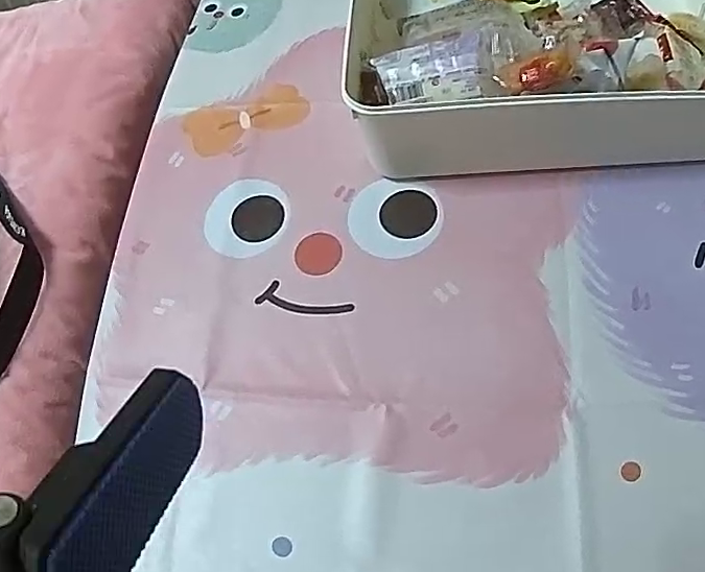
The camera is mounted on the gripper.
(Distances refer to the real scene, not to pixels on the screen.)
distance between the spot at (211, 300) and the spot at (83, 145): 39.3 centimeters
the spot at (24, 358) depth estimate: 60.5 centimeters
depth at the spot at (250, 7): 59.5 centimeters
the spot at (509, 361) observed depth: 39.6 centimeters
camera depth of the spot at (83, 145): 72.1 centimeters
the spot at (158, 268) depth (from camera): 47.1 centimeters
